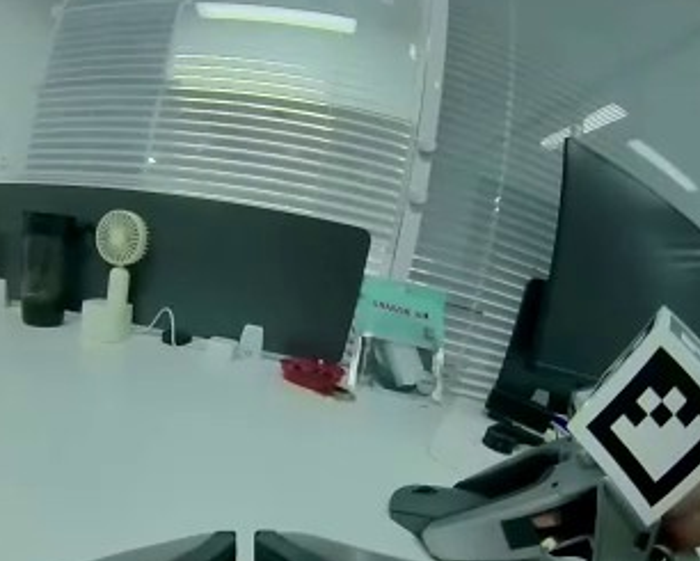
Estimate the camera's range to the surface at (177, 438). Around 24.0 cm.
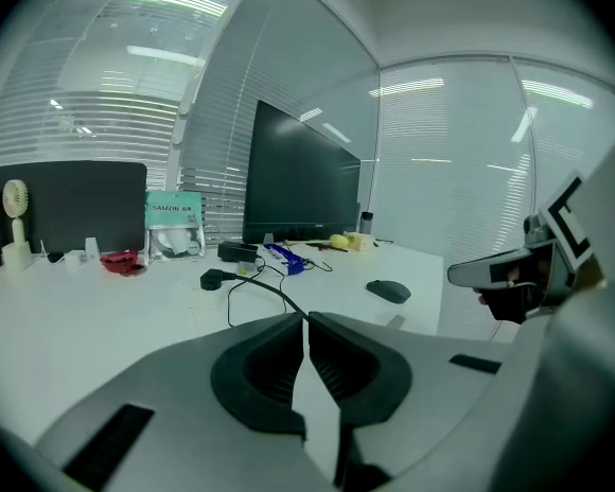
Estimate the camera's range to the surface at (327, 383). Around 8.9 cm.
